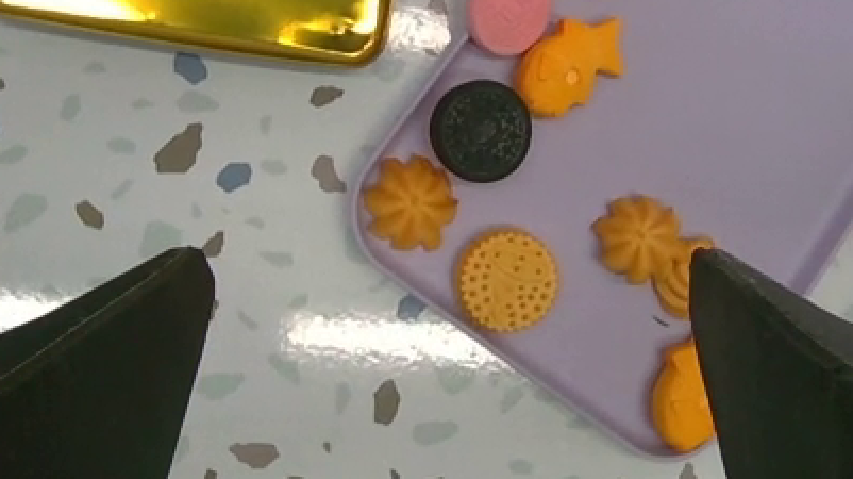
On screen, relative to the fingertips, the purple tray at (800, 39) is higher.
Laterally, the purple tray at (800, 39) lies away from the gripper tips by 17.1 cm to the right.
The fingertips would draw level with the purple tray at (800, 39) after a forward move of 24.0 cm.
